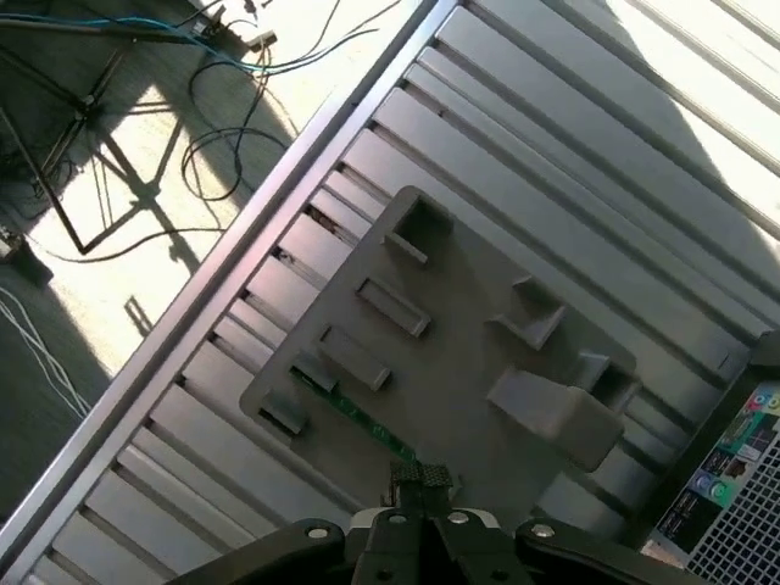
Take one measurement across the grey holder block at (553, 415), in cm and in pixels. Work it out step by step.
Actual span ≈ 2.7 cm
Edges: (539, 435), (574, 387)
Apparent span = √((574 − 539)² + (435 − 387)²) = 59 px
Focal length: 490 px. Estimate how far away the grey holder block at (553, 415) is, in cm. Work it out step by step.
Distance from the camera = focal length × actual span ÷ apparent span = 490 × 2.7 ÷ 59 = 22.4 cm
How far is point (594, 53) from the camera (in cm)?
36.4
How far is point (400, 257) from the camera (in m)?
0.35
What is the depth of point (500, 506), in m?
0.35
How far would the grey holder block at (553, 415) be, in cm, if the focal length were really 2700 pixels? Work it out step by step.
Distance from the camera = focal length × actual span ÷ apparent span = 2700 × 2.7 ÷ 59 = 123.6 cm
